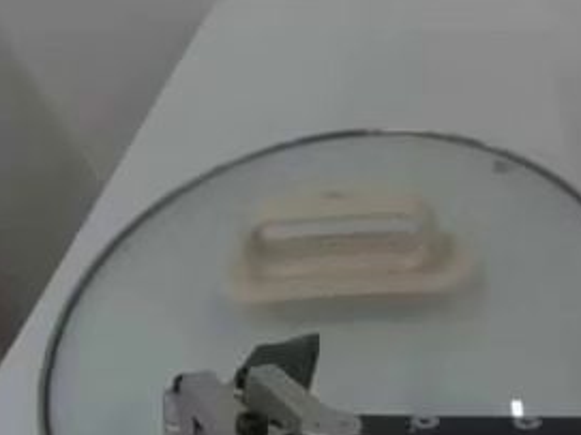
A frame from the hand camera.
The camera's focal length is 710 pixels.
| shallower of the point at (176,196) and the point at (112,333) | the point at (112,333) |
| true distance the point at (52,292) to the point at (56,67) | 40 centimeters |
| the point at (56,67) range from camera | 74 centimeters |
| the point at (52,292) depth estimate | 39 centimeters |
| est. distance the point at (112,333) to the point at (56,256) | 59 centimeters |
